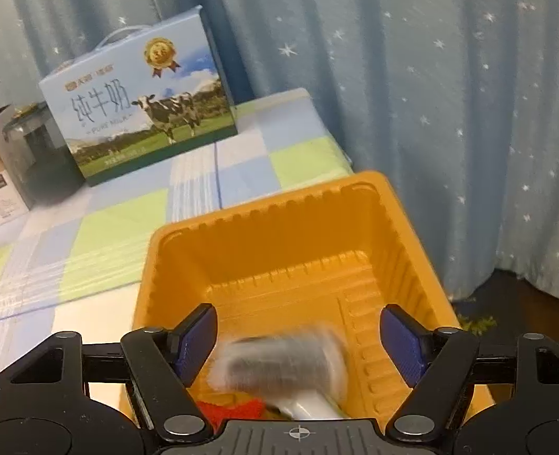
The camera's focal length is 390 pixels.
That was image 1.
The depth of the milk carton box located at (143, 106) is 555 millimeters.
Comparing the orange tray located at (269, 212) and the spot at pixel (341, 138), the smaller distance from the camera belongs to the orange tray located at (269, 212).
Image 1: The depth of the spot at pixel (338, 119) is 784 millimeters.
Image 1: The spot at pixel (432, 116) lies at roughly 733 millimeters from the camera.
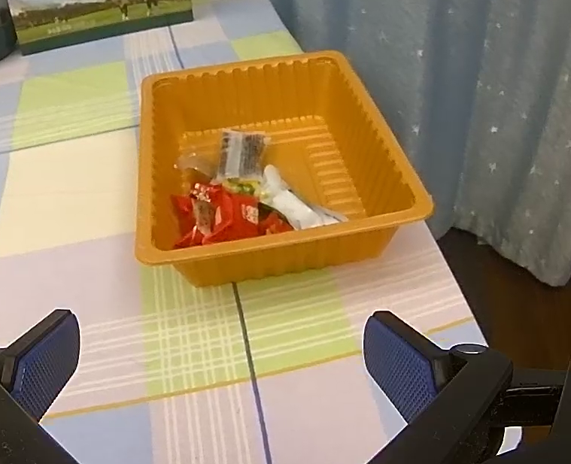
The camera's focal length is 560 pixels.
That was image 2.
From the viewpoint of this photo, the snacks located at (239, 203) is 448 millimeters away.
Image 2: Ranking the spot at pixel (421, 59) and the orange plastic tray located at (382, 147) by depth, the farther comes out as the spot at pixel (421, 59).
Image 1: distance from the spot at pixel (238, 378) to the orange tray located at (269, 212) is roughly 147 millimeters
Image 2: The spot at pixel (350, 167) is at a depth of 538 millimeters.
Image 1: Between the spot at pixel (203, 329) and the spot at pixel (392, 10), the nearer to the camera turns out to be the spot at pixel (203, 329).
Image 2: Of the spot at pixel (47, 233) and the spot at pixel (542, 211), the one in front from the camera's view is the spot at pixel (47, 233).
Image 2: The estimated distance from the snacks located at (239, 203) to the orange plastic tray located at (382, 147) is 129 millimeters.
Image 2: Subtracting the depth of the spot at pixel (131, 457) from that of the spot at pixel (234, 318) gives 83 millimeters.
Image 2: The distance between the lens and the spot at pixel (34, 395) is 96 millimeters.
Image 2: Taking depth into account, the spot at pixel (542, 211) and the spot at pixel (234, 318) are 1081 millimeters apart.
